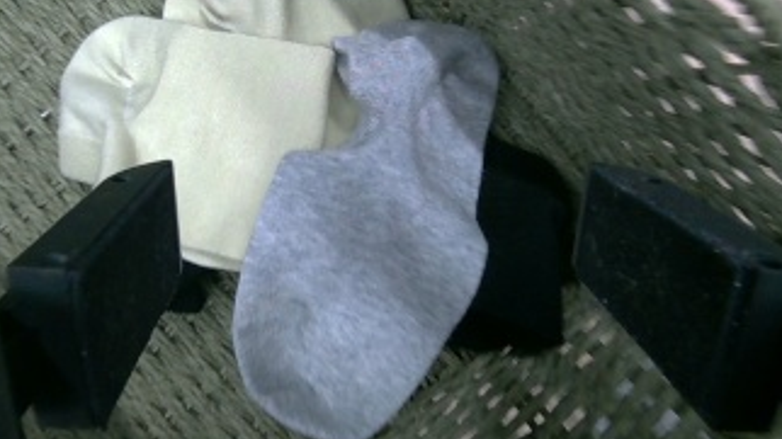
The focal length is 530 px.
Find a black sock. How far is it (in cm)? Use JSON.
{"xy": [516, 255], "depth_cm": 16.7}
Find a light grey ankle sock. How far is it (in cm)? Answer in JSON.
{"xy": [370, 268], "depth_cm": 16.9}
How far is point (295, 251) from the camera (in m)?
0.166
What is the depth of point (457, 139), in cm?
18.7
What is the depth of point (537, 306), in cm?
16.5
